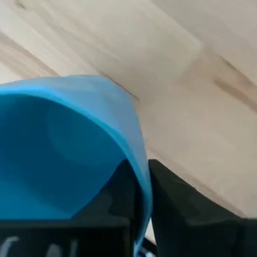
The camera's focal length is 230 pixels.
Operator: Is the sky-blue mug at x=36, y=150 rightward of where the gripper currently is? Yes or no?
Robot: No
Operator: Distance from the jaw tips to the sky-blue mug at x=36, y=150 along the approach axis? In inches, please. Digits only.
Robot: 1.5
